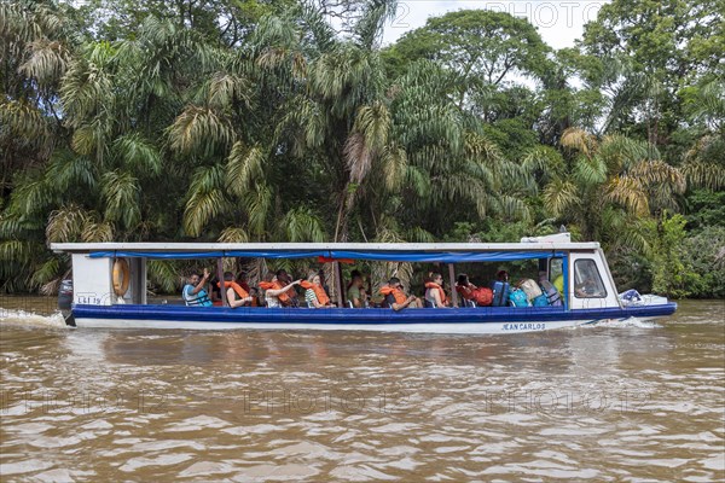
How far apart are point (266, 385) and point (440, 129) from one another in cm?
1138

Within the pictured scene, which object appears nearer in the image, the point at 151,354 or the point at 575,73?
the point at 151,354

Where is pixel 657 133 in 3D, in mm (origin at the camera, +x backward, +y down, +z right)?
(-29516, -4214, 11512)

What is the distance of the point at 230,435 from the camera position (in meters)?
6.66

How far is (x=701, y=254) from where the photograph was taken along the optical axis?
2248 cm

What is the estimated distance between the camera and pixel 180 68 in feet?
65.0

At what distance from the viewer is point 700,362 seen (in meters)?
10.4

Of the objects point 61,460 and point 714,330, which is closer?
point 61,460

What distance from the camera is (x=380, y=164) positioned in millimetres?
18188

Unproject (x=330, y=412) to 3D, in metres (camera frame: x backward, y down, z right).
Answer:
(-7.53, 1.70, -0.32)

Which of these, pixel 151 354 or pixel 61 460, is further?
pixel 151 354

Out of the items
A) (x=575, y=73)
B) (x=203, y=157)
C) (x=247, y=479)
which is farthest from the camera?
(x=575, y=73)

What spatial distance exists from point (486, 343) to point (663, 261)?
38.1ft

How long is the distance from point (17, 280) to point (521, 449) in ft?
60.8

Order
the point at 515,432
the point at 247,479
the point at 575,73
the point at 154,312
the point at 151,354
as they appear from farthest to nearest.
1. the point at 575,73
2. the point at 154,312
3. the point at 151,354
4. the point at 515,432
5. the point at 247,479

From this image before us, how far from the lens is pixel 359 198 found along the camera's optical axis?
1934cm

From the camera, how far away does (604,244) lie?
22.7 m

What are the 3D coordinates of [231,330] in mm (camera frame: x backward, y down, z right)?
(-13516, 1585, -2339)

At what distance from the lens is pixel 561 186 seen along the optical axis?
2192 cm

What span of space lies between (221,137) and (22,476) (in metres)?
13.8

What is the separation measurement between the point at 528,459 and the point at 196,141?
1393cm

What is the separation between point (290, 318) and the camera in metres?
13.2

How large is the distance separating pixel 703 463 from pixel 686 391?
8.55ft
